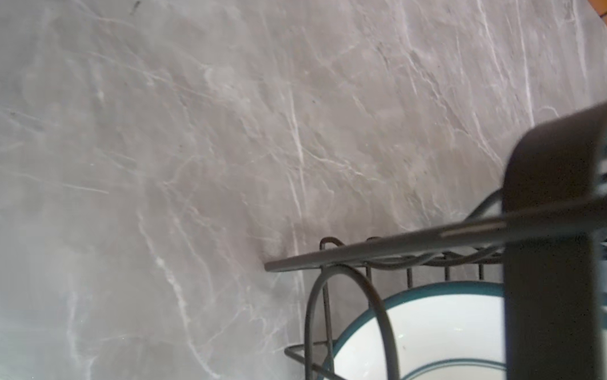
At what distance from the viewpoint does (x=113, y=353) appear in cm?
15.7

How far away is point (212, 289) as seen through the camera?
0.599ft

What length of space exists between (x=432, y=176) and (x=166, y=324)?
0.606 ft

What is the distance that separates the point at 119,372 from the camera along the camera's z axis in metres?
0.156

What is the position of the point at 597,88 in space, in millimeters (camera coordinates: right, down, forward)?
(244, -76, 361)

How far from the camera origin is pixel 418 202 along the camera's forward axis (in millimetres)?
251

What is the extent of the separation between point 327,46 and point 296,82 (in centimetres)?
3.2

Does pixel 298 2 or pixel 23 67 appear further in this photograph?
pixel 298 2

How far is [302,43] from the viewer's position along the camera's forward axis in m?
0.234

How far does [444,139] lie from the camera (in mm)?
271

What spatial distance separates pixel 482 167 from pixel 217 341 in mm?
211

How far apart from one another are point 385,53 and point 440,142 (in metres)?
0.065

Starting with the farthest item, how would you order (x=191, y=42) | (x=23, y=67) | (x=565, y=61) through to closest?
(x=565, y=61) > (x=191, y=42) > (x=23, y=67)

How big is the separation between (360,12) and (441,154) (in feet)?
0.321

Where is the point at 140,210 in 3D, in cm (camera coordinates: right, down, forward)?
(-7.7, 0.9, 17.5)

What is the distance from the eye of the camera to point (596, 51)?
36.9cm

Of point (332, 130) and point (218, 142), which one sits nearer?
point (218, 142)

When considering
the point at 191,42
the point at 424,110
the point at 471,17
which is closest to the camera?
the point at 191,42

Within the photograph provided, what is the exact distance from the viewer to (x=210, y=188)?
192 mm

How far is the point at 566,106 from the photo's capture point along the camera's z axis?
1.106ft

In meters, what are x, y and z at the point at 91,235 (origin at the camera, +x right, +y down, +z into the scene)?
(-0.096, 0.019, 0.164)

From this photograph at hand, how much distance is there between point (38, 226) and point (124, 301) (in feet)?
0.155

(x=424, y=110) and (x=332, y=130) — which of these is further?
(x=424, y=110)
